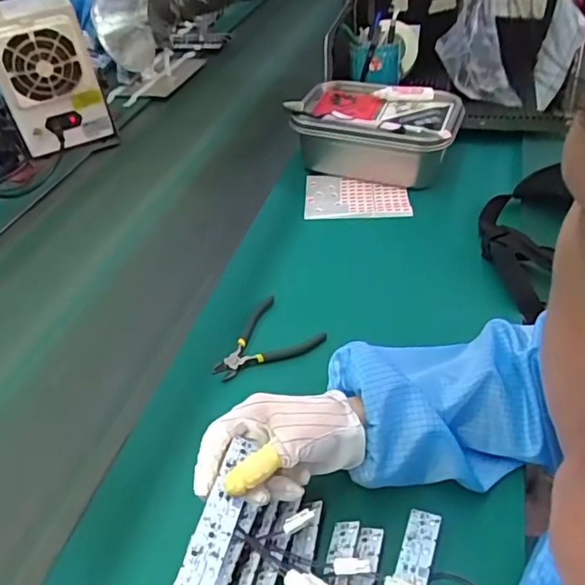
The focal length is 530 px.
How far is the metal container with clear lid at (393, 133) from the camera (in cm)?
83.3
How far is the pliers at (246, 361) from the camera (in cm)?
59.3
